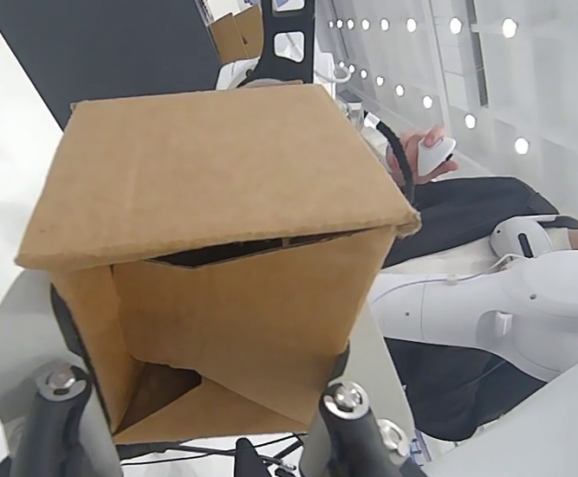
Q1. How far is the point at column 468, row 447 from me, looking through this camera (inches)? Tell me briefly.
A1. Looking through the camera, the point at column 468, row 447 is about 13.9 in away.

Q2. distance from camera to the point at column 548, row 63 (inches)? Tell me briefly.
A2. The distance between the lens and the point at column 548, row 63 is 201.0 in.

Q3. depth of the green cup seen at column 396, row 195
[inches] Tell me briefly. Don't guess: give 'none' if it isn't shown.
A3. none

